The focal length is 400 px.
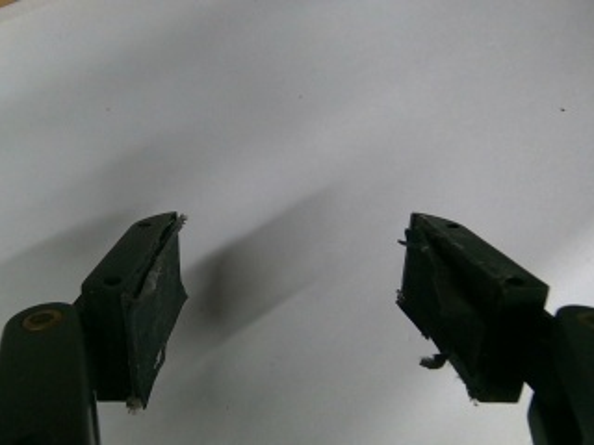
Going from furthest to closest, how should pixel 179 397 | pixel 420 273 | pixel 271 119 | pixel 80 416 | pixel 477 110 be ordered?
pixel 477 110, pixel 271 119, pixel 179 397, pixel 420 273, pixel 80 416

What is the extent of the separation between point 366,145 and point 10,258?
0.410 ft

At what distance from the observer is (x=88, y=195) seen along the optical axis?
121mm

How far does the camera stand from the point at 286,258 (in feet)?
0.455

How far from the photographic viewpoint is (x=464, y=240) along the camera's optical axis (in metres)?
0.089

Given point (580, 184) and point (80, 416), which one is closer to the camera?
point (80, 416)

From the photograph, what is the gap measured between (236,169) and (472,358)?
0.091m

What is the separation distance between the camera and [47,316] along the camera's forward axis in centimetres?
6.4

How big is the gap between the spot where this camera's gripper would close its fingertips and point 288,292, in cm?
2.9

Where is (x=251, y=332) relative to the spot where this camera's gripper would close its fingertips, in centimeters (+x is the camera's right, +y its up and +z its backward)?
(-1.4, -2.9, -1.8)

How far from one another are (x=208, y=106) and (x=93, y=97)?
0.123ft

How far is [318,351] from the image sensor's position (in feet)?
0.454

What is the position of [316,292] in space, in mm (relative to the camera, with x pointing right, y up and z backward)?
(6, -24, -141)

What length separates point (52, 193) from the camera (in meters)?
0.118

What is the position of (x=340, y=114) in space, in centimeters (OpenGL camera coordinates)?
(1.6, 4.0, -15.2)

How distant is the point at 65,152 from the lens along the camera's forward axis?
0.120 metres

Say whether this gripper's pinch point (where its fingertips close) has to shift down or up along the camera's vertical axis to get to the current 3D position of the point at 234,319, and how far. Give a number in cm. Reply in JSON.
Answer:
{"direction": "down", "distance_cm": 2.4}

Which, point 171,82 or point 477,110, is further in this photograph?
point 477,110

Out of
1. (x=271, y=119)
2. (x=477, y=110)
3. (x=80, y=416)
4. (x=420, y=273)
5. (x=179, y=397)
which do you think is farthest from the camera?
(x=477, y=110)

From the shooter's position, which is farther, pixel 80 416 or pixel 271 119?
pixel 271 119

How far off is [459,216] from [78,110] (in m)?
0.142

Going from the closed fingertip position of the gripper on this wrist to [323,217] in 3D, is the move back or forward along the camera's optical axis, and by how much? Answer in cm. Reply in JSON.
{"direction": "forward", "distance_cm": 3.1}

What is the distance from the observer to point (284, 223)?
0.140 meters

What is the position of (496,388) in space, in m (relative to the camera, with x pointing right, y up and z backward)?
(0.036, -0.030, -0.077)

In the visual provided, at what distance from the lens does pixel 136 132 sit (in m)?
0.128

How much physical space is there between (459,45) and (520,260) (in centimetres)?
9.1

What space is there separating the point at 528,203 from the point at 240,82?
12.6 centimetres
